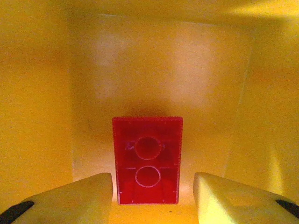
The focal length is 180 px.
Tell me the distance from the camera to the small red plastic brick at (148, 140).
9 cm
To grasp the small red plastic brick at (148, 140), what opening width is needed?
3 cm
